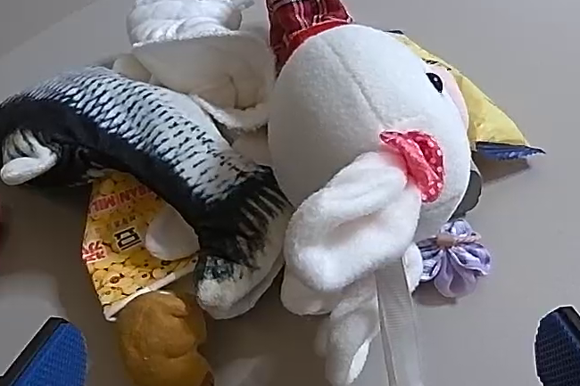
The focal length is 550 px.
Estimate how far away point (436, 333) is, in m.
0.213
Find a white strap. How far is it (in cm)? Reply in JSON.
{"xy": [402, 367], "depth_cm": 17.2}
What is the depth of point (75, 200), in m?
0.295
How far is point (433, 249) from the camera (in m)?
0.225
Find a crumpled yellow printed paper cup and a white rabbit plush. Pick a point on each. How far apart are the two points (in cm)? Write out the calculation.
Crumpled yellow printed paper cup: pixel (122, 251), depth: about 23.2 cm
White rabbit plush: pixel (363, 119), depth: about 16.8 cm
Gap across the image: about 11.3 cm
Depth gap = 23.2 - 16.8 = 6.4 cm
Total distance = sqrt(gap across the image^2 + depth gap^2) = sqrt(11.3^2 + 6.4^2) = 13.0 cm
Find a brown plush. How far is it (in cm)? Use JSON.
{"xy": [168, 350], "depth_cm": 18.5}
